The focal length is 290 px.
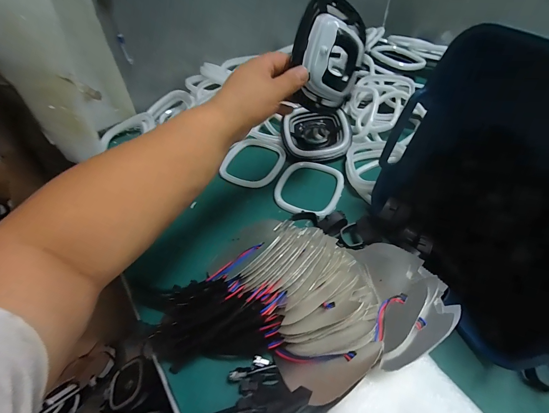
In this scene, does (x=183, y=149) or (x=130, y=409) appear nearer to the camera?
(x=183, y=149)

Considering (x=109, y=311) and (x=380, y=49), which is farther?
(x=109, y=311)

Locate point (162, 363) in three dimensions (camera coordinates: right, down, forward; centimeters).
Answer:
(-13.9, 19.5, 35.7)

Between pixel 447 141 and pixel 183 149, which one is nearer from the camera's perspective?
pixel 183 149

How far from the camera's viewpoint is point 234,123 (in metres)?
0.312

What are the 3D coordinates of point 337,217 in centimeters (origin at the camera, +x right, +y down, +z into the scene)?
(9.9, 1.7, 44.9)

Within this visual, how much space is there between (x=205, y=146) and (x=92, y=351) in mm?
1004

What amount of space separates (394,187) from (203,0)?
607mm

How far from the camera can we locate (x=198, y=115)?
0.298 metres

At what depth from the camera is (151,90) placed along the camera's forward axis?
0.667 m

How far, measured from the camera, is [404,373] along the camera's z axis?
333 mm

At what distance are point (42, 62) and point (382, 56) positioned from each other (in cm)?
73.8

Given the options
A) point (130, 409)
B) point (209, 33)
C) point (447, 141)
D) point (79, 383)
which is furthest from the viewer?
point (79, 383)

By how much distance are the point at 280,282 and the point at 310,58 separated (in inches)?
10.72

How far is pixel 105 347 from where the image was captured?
94.8 cm

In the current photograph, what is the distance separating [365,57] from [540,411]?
725 mm

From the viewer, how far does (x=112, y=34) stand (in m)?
0.549

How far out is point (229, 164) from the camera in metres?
0.588

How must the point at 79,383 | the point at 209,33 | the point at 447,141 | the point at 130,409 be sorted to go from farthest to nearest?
the point at 79,383 > the point at 130,409 > the point at 209,33 > the point at 447,141

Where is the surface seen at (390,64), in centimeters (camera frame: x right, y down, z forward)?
(29.3, -35.9, 72.5)

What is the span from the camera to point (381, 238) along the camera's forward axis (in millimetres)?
434

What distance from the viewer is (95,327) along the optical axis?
0.946m

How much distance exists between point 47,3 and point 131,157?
15.58 inches
